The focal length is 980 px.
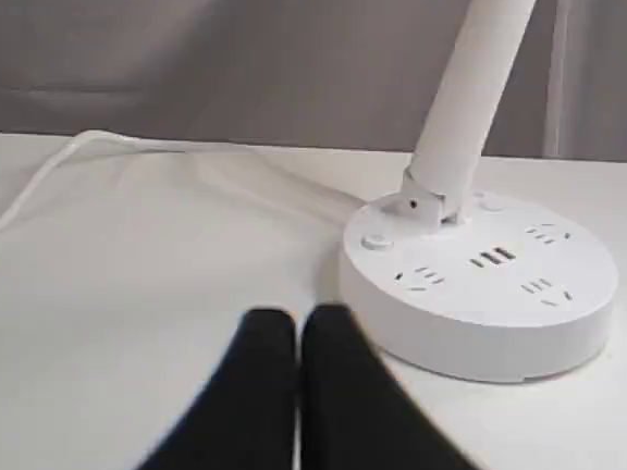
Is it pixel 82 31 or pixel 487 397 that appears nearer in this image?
pixel 487 397

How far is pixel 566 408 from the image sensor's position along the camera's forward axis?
18.22 inches

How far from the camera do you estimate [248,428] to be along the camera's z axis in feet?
0.287

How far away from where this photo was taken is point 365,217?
0.541 metres

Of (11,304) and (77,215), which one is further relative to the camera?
(77,215)

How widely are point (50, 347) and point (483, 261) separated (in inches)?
8.65

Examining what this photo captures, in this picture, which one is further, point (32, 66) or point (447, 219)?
point (32, 66)

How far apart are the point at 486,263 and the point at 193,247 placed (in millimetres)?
168

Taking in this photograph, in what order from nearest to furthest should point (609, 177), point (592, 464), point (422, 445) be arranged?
1. point (422, 445)
2. point (592, 464)
3. point (609, 177)

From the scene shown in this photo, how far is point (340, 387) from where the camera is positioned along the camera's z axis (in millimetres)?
96

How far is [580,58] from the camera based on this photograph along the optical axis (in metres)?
1.435

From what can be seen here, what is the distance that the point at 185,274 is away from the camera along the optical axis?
540 millimetres

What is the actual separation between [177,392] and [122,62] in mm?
1042

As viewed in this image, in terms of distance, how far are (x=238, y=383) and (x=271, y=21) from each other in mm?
1336

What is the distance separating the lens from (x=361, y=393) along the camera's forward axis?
95mm

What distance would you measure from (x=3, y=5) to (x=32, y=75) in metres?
0.108

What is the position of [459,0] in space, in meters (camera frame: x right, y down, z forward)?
(0.207, -0.331, 1.368)

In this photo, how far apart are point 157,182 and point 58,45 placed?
860mm

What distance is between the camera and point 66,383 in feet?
1.489

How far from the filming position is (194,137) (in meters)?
1.458

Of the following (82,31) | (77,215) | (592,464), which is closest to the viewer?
(592,464)

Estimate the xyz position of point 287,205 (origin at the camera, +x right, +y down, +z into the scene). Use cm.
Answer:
(-1.6, -1.9, 61.9)

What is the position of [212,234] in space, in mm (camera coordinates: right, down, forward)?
(-60, 0, 580)
